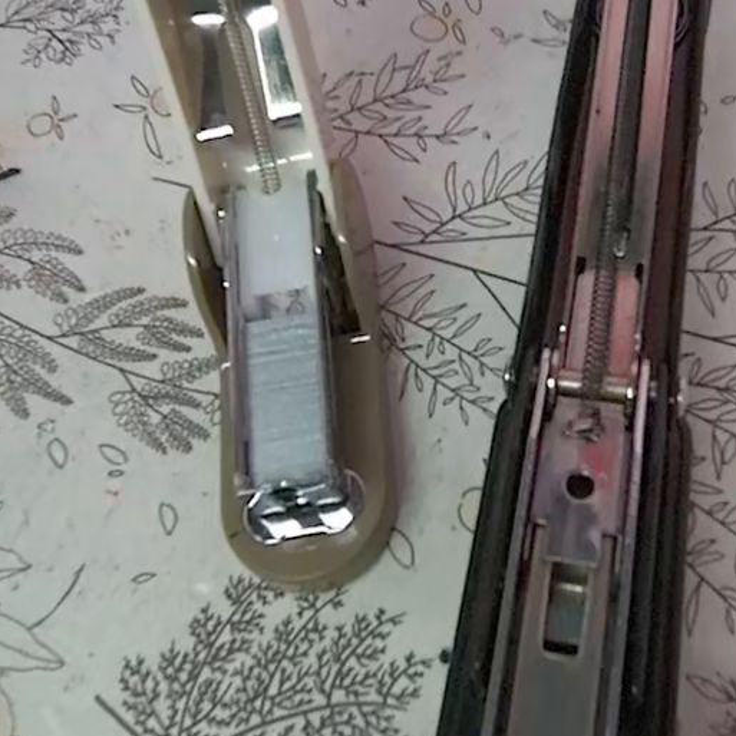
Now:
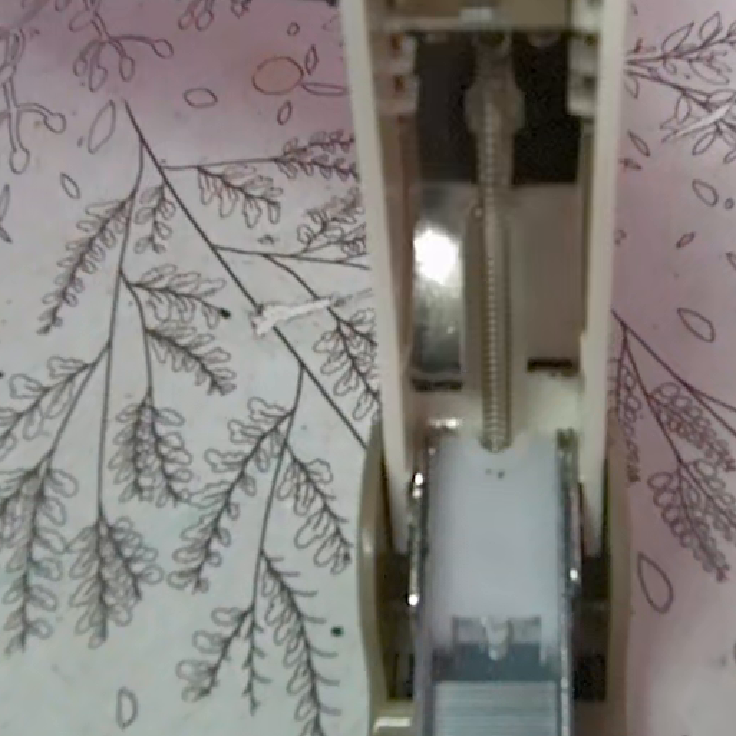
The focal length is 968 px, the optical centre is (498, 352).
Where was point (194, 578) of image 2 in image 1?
out of view
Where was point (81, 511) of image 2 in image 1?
out of view
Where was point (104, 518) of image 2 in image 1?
out of view
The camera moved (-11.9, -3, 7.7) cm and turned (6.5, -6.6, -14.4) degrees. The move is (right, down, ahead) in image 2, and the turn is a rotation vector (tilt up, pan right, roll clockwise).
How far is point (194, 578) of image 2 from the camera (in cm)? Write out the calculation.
Same point in image 1: out of view, so can't triangulate
Estimated depth ≈ 12.2 cm
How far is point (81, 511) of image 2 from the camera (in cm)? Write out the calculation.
Same point in image 1: out of view, so can't triangulate
Estimated depth ≈ 12.8 cm
